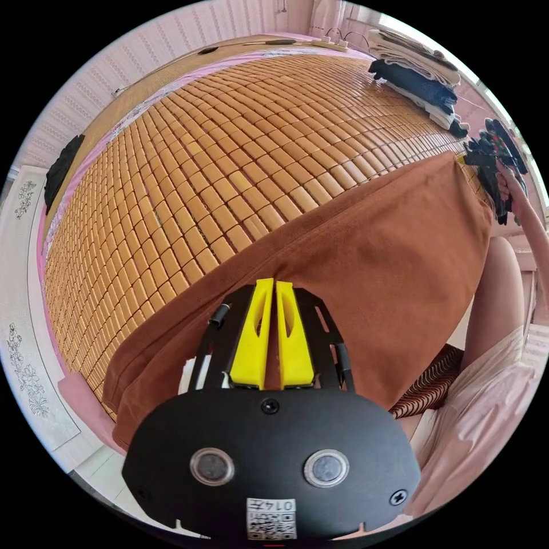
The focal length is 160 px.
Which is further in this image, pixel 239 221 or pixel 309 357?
pixel 239 221

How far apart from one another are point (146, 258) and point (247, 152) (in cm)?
23.7

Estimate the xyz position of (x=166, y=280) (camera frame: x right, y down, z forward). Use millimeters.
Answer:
(-161, 1, 206)

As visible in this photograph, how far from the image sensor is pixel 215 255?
20.5 centimetres

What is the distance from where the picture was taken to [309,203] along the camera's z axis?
0.200 metres

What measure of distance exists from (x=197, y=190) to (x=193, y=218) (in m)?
0.050

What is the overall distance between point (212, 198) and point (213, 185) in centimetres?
2.3

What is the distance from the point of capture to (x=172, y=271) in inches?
8.14

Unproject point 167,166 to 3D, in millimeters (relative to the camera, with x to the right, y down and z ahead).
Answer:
(-202, -213, 213)

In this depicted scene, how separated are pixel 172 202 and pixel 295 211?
19.9cm

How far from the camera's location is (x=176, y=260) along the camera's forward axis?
208 mm

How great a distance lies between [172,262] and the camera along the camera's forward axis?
208 millimetres

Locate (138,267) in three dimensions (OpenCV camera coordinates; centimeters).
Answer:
(-22.9, -2.0, 20.9)

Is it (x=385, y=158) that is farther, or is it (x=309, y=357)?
(x=385, y=158)

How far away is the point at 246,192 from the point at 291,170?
7.6cm

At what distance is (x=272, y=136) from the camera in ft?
0.688

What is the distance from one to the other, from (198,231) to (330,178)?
0.680ft

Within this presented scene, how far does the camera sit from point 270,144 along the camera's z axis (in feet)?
0.687

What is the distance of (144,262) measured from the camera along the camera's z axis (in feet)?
0.685

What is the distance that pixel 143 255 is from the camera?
0.686 feet

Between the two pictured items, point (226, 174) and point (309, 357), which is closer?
point (309, 357)
